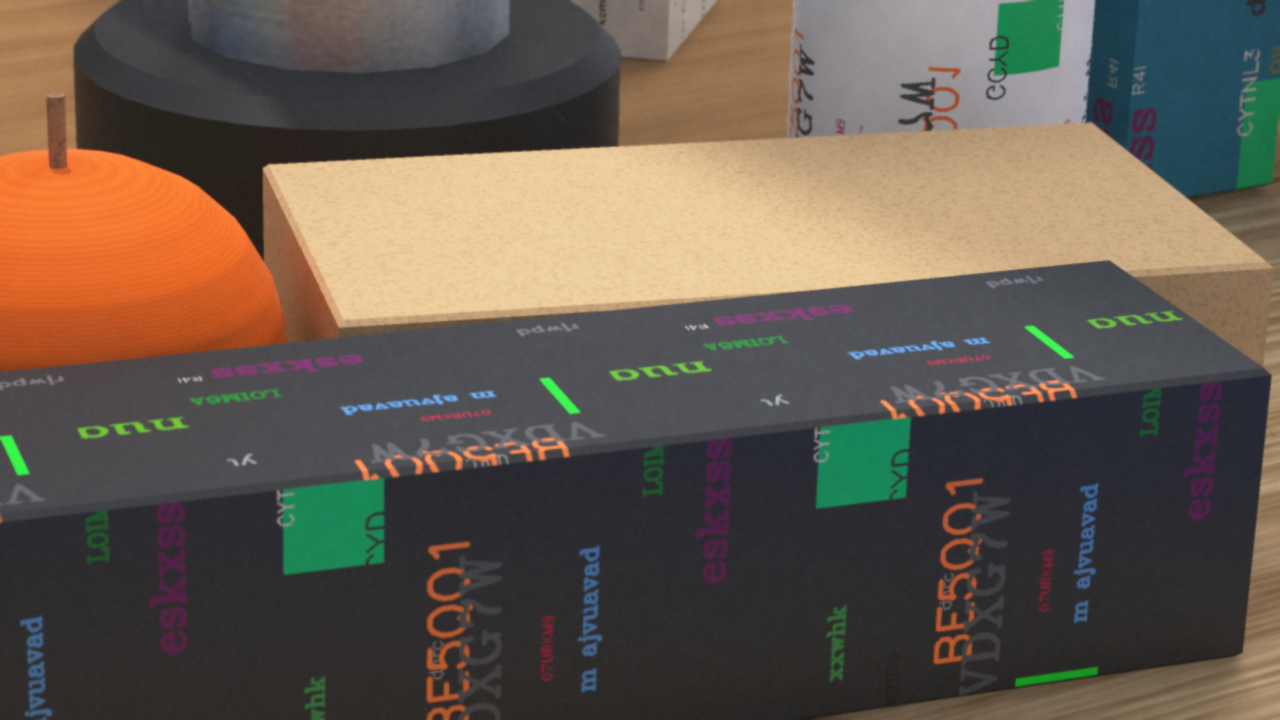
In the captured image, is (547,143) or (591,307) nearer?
(591,307)

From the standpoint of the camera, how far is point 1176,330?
17.77 inches

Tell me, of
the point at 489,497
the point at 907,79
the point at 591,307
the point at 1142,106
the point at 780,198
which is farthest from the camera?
the point at 1142,106

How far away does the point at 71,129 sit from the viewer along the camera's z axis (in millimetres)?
657

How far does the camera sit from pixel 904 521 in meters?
0.427

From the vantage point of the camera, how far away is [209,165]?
565 millimetres

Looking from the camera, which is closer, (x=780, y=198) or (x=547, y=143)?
(x=780, y=198)

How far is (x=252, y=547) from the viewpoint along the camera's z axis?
39.6cm

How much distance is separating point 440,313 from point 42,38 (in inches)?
11.24

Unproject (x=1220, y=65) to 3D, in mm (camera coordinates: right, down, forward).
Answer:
(110, -56, 628)

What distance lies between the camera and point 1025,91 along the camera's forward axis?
57.1cm

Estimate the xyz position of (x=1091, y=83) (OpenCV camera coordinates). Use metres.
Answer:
(0.086, -0.052, 0.629)

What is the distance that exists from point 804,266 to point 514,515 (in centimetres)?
8.8

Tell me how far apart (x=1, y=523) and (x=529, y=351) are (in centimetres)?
8.2

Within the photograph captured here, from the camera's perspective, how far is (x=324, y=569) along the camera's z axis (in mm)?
400

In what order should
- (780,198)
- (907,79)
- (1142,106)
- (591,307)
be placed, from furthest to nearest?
(1142,106)
(907,79)
(780,198)
(591,307)

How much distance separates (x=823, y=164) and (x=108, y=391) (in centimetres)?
14.6

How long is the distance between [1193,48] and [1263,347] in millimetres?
144

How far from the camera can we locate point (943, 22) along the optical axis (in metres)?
0.563

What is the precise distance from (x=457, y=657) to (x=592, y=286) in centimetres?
7.6

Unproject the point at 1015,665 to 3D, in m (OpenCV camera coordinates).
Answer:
(0.050, 0.041, 0.441)

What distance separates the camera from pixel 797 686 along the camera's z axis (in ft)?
1.412

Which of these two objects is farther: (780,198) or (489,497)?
(780,198)
